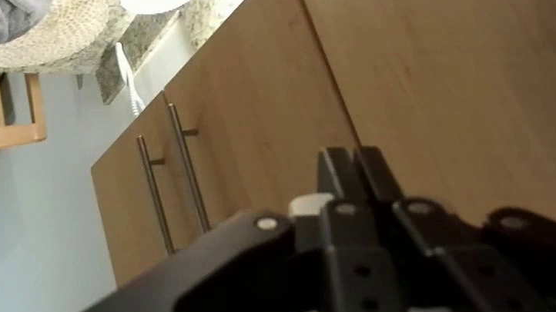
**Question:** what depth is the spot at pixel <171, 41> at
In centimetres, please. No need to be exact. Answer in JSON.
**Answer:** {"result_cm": 127}

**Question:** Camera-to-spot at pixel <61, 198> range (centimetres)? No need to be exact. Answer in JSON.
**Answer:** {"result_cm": 189}

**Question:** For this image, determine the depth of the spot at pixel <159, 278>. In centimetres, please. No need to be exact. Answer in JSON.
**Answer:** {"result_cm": 10}

